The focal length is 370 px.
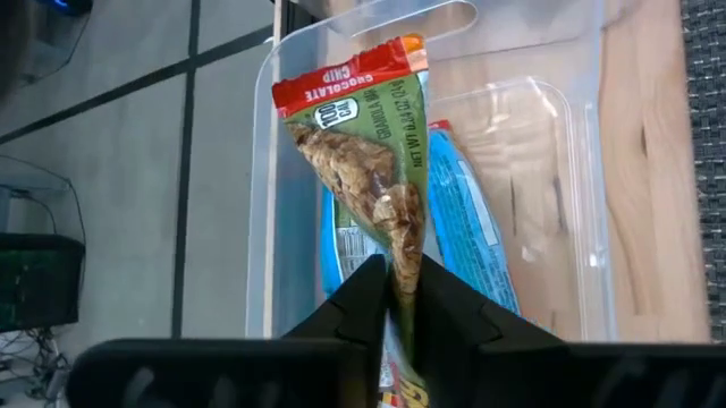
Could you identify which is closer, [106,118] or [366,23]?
[366,23]

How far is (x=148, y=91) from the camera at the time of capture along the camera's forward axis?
1984 millimetres

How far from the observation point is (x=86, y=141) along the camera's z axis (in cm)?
228.2

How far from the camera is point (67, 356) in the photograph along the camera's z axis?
83.22 inches

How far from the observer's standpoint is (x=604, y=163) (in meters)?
0.166

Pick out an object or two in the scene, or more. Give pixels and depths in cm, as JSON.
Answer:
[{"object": "blue bar", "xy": [467, 221], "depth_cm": 17.0}, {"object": "red seal", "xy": [346, 77], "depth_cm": 9.8}]

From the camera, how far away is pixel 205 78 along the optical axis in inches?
68.15

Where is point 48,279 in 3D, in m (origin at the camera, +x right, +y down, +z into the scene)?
(-1.757, 0.400, 2.011)

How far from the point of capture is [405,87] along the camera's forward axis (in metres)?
0.094

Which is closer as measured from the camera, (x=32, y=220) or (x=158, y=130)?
(x=158, y=130)

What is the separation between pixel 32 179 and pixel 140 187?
109.2 cm

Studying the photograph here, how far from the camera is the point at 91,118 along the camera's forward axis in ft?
7.515

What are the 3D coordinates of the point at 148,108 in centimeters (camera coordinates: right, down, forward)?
(-117.3, -53.5, 196.6)

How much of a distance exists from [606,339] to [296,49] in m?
0.193

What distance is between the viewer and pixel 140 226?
1.885 metres

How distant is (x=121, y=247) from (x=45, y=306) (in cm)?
56.7

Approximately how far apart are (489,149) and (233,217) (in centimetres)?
148.3

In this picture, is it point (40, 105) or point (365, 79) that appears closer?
point (365, 79)
